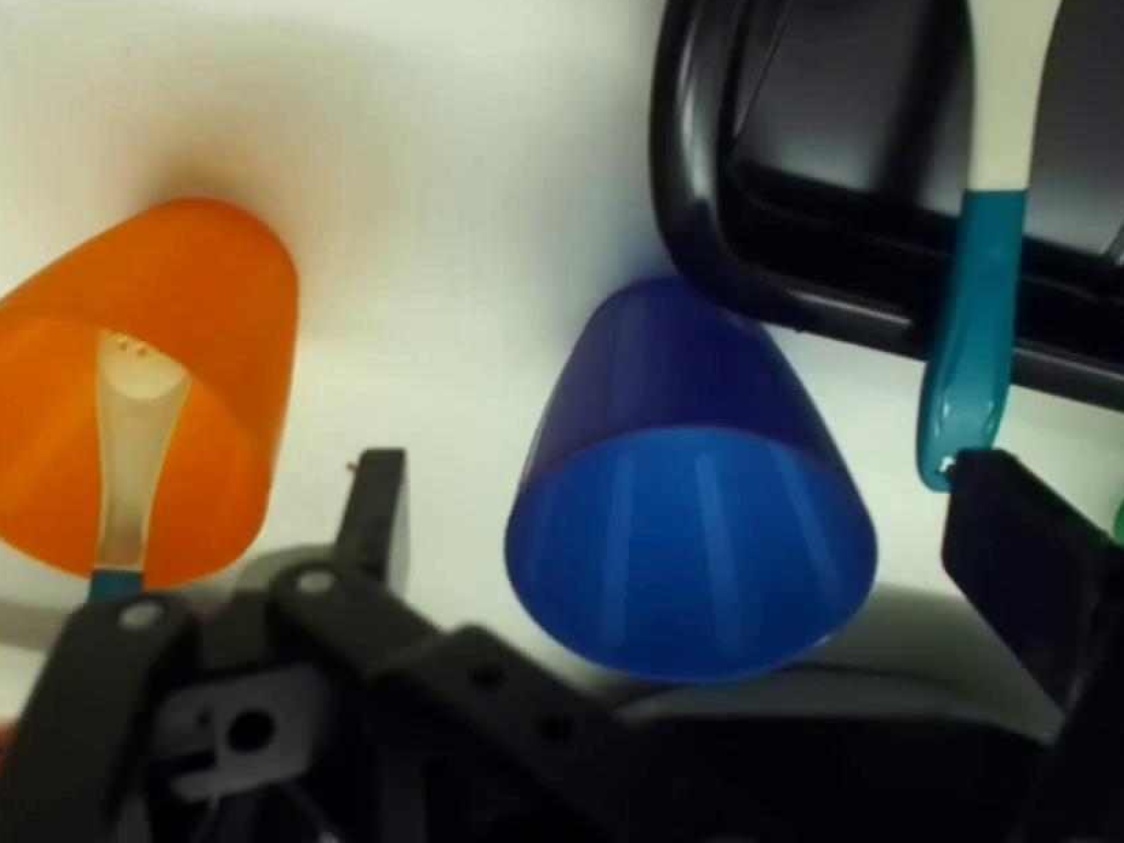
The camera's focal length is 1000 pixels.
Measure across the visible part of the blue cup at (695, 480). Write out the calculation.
Physical size ≈ 7.7 cm
Endpoints: (511, 585), (817, 411)
Size in the image = √((817 − 511)² + (585 − 411)²) = 352 px
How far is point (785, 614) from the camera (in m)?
0.233
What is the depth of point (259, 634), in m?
0.113
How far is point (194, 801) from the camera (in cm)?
11.0
